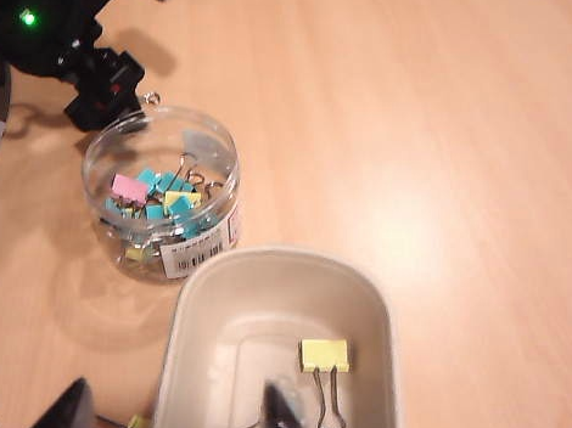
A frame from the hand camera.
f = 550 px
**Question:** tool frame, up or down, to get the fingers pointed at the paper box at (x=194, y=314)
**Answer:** Down.

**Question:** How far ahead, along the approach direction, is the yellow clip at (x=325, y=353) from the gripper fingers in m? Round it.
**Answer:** Approximately 0.15 m.

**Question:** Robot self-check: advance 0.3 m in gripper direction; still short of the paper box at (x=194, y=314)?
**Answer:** No

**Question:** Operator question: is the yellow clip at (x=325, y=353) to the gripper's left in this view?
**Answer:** No

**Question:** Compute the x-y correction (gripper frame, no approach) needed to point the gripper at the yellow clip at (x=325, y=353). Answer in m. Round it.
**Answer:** 0.06 m right / 0.16 m down.

